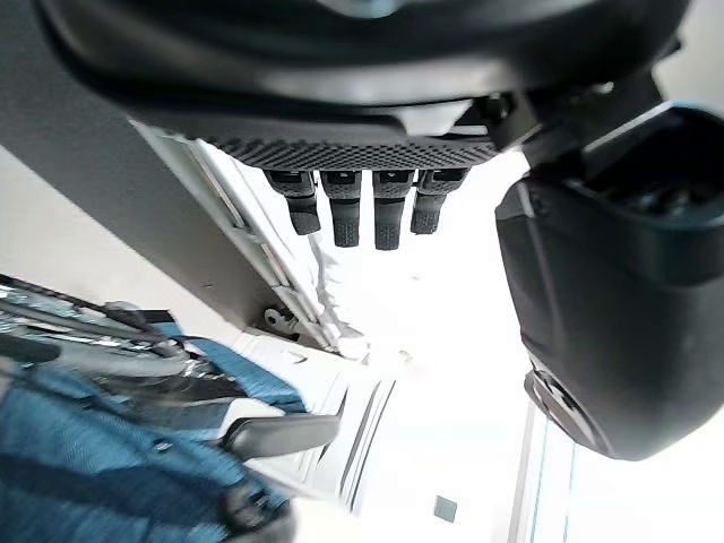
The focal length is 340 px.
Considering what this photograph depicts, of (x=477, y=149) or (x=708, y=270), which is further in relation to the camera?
(x=477, y=149)

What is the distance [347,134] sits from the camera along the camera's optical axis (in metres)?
0.066

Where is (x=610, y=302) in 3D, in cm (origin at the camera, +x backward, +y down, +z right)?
(-6.1, 0.3, 4.1)

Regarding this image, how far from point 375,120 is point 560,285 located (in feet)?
0.154

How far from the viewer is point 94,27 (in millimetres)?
45

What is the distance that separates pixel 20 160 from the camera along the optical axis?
2.196ft

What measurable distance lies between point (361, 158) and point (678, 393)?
0.079 m

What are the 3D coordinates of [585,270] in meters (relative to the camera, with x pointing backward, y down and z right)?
(-0.062, -0.002, 0.037)

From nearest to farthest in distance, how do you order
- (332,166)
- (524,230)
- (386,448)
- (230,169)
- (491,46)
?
(491,46) → (524,230) → (332,166) → (230,169) → (386,448)

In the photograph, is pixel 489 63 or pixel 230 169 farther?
pixel 230 169

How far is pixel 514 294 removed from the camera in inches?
3.27

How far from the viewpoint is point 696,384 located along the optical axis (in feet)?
0.195

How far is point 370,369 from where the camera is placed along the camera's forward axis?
1296 millimetres

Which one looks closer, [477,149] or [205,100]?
[205,100]

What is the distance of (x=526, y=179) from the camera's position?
6.5 centimetres

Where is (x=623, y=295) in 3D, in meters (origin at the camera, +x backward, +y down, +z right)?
(-0.057, 0.002, 0.041)

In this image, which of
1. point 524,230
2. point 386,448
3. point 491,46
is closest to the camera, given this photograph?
point 491,46

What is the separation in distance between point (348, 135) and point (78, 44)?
0.136 ft

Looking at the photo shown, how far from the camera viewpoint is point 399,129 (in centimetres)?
6.4

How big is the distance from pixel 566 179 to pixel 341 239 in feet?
0.466

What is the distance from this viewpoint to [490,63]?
50 millimetres

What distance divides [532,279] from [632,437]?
38 mm
